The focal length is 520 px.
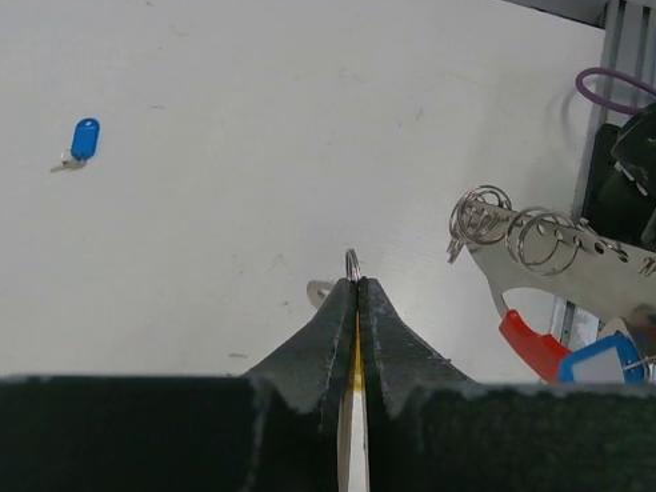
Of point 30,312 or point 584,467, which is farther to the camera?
point 30,312

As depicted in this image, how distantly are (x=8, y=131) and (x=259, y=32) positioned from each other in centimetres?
26.8

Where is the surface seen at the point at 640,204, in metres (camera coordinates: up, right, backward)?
(0.034, 0.256, -0.409)

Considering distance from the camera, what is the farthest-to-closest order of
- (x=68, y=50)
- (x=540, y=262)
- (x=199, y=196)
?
(x=68, y=50)
(x=199, y=196)
(x=540, y=262)

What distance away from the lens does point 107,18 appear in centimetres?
57.8

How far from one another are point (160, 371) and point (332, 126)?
0.273 meters

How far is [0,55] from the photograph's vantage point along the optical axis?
55.5 cm

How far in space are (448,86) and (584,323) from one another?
0.273m

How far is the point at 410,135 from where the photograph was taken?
20.12 inches

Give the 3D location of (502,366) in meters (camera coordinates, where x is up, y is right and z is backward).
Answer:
(-0.096, 0.140, -0.416)

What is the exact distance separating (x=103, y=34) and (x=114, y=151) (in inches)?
6.24

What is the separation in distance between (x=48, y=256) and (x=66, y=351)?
0.287 ft

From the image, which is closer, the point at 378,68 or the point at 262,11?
the point at 378,68

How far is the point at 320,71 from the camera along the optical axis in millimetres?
545

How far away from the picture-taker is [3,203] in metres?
0.481

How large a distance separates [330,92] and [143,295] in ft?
0.876

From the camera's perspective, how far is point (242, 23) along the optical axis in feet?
1.885

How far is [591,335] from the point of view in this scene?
42.7cm

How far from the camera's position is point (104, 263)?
1.498 ft

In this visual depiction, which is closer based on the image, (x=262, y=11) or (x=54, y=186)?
(x=54, y=186)

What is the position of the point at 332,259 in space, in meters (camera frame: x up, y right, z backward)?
(-0.011, 0.005, -0.456)

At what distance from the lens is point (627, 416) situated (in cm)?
3.2

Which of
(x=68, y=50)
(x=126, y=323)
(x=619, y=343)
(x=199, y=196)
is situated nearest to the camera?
(x=619, y=343)
